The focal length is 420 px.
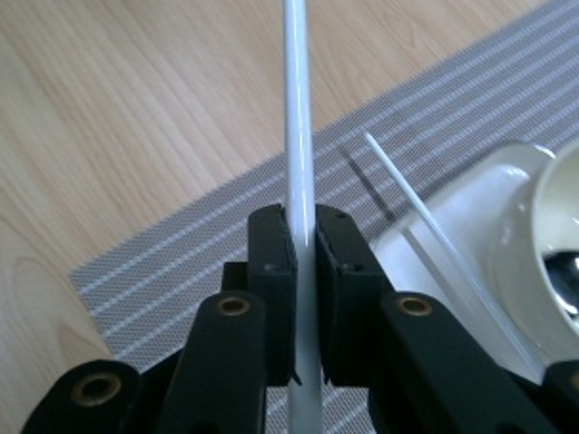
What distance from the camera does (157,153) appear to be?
0.238 m

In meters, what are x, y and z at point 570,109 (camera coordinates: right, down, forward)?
(0.194, -0.074, 0.301)

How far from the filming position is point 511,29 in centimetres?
31.6

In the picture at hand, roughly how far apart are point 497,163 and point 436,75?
0.242 feet

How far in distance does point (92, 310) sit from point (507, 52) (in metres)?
0.323

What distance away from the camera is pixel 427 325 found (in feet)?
0.221

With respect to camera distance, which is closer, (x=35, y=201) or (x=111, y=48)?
(x=35, y=201)

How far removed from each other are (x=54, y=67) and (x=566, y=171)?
295 mm

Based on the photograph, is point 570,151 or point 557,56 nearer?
point 570,151

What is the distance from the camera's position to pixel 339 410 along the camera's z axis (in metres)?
0.214

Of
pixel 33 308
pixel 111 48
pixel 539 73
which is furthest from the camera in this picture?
pixel 539 73

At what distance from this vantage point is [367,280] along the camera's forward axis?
7.7cm

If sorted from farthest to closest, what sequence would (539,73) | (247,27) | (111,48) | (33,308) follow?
(539,73)
(247,27)
(111,48)
(33,308)

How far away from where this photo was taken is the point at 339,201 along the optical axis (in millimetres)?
249

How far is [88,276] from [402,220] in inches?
6.93

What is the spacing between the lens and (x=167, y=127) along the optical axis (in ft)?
0.802

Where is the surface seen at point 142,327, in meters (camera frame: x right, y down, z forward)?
(-0.076, 0.057, 0.208)

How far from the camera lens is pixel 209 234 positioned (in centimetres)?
22.9

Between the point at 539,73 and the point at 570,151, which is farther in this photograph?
the point at 539,73

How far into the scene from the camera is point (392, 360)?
66mm

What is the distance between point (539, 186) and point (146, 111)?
21.1 cm

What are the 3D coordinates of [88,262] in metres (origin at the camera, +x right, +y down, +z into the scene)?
(-0.107, 0.024, 0.213)

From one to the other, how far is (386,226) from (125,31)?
0.676ft
